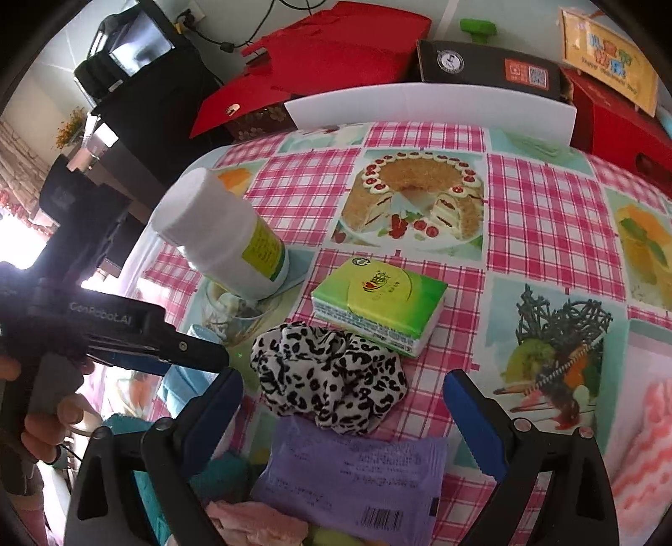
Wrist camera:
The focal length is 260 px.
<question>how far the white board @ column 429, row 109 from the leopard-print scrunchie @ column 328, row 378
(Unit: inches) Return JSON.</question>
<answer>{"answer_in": 12.4}</answer>
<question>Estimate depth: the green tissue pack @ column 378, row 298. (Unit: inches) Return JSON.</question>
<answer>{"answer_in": 5.0}</answer>
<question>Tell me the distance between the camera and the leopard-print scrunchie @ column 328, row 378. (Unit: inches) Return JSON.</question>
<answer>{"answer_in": 4.6}</answer>
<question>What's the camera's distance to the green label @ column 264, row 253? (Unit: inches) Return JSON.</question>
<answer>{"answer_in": 6.5}</answer>
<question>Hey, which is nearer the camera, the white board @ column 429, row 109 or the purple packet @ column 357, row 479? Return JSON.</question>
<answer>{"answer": "purple packet"}</answer>
